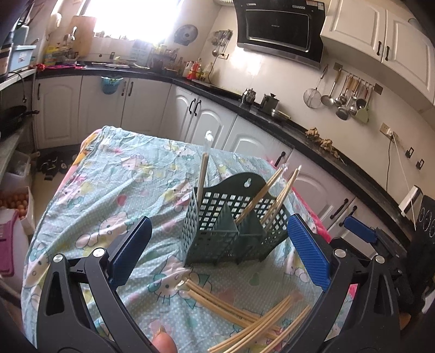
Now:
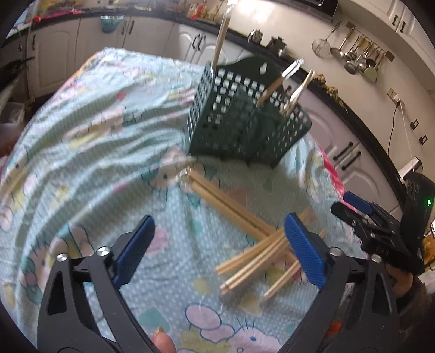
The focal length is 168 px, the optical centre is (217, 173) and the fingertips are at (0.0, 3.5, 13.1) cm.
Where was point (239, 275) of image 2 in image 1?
[227, 352]
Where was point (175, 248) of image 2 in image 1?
[178, 337]
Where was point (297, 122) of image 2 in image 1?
[281, 223]
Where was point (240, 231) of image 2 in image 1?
[228, 322]
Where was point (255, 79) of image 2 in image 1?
[240, 194]
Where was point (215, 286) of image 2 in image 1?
out of view
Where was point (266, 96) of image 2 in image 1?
[252, 206]
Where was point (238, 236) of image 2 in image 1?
[226, 326]
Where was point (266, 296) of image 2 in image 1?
out of view
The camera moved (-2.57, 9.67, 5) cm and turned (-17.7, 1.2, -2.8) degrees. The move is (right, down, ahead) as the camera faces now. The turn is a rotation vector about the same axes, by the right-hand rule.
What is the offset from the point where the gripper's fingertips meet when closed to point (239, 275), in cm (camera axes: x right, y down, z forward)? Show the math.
In image 1: (227, 352)
Lens distortion: too large to triangulate
Depth by eye ≈ 14.9 cm
Right of the camera ≈ 2.3 cm
Down from the camera ≈ 10.5 cm
Offset = (right, down, depth) − fingertips = (2.3, 10.5, 14.9) − (0.0, 3.5, 13.1) = (2.3, 7.0, 1.8) cm
Would the fingertips close on that exact spot? no
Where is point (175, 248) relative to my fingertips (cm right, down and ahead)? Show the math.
In image 1: (178, 337)
Lens distortion: too large to triangulate
Depth by eye ≈ 15.4 cm
Right of the camera ≈ -4.2 cm
Down from the camera ≈ 7.6 cm
Offset = (right, down, depth) − fingertips = (-4.2, 7.6, 15.4) − (0.0, 3.5, 13.1) = (-4.2, 4.1, 2.3) cm
Would the fingertips close on that exact spot? no
